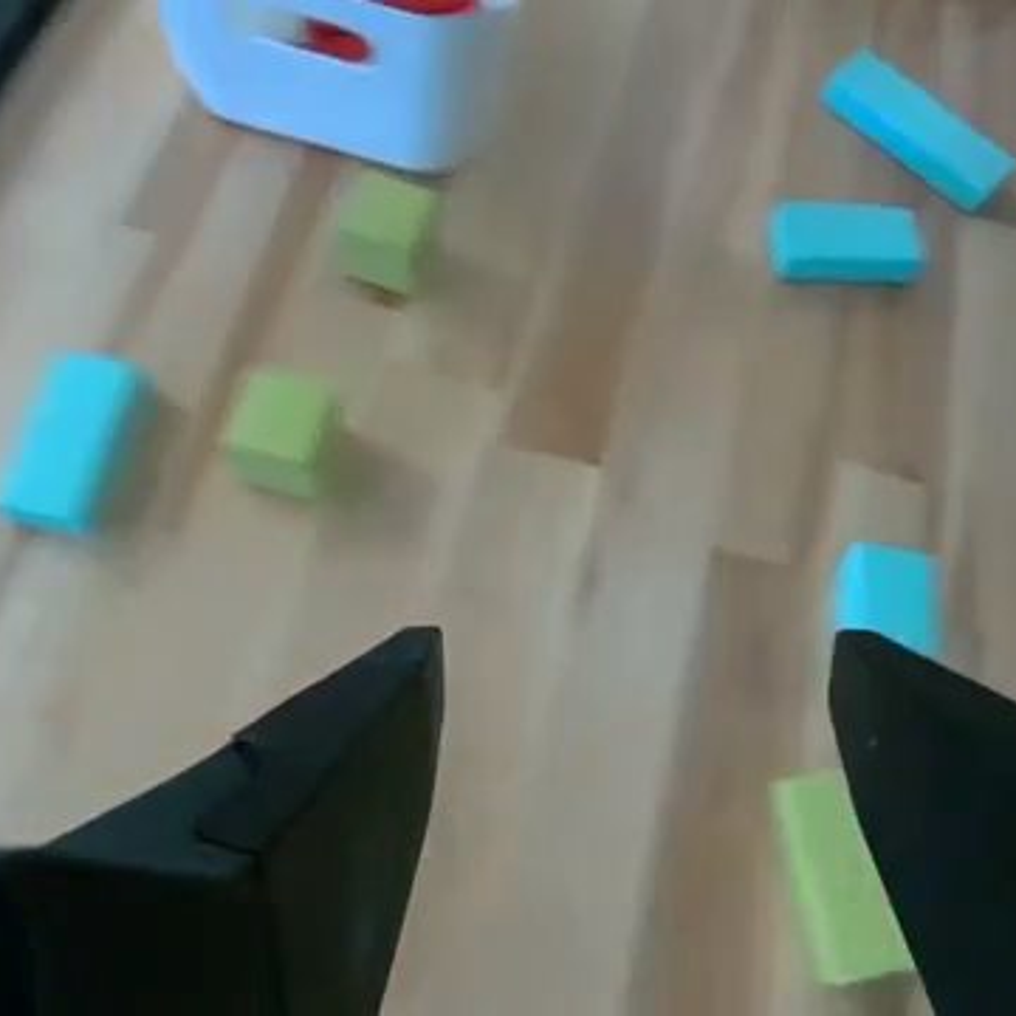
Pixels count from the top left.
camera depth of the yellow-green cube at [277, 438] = 29.1 cm.
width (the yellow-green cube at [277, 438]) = 3.3 cm.
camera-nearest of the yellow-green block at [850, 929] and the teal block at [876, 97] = The yellow-green block.
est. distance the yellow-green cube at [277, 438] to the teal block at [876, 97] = 30.7 cm.
